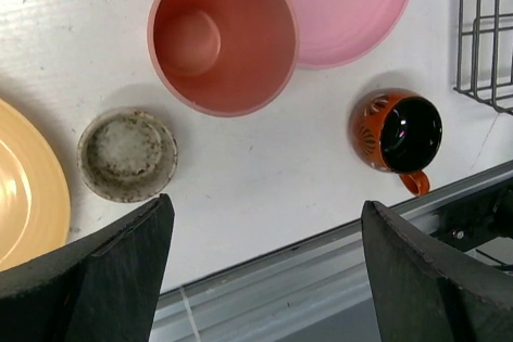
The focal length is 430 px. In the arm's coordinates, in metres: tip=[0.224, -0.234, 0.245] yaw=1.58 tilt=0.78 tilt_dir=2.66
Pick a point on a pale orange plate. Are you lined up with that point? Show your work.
Pale orange plate: at (3, 197)
Where the gripper would land if lowered vertically: (169, 129)
Error right in the image ≈ -0.121 m
Error up in the image ≈ -0.051 m
Image right, in the arm's axes = (cos(yaw), sin(yaw)) = (cos(1.58), sin(1.58)) = (-0.009, 1.000)
Image up, in the arm's axes = (-sin(yaw), cos(yaw)) = (-1.000, -0.009)
Move = error right × image right + error up × image up = -0.121 × (-0.009, 1.000) + (-0.051) × (-1.000, -0.009) = (0.052, -0.121) m
New position = tip + move = (0.224, -0.234) + (0.052, -0.121) = (0.276, -0.355) m
Length of the move = √(0.052² + (-0.121)²) = 0.132 m
Lined up (within 0.02 m)? 0.132 ≥ 0.02, so no
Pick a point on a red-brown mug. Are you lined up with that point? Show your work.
Red-brown mug: at (411, 133)
Where the gripper would land if lowered vertically: (169, 129)
Error right in the image ≈ 0.237 m
Error up in the image ≈ -0.018 m
Image right, in the arm's axes = (cos(yaw), sin(yaw)) = (cos(1.58), sin(1.58)) = (-0.009, 1.000)
Image up, in the arm's axes = (-sin(yaw), cos(yaw)) = (-1.000, -0.009)
Move = error right × image right + error up × image up = 0.237 × (-0.009, 1.000) + (-0.018) × (-1.000, -0.009) = (0.016, 0.237) m
New position = tip + move = (0.224, -0.234) + (0.016, 0.237) = (0.240, 0.003) m
Length of the move = √(0.016² + 0.237²) = 0.238 m
Lined up (within 0.02 m)? 0.238 ≥ 0.02, so no
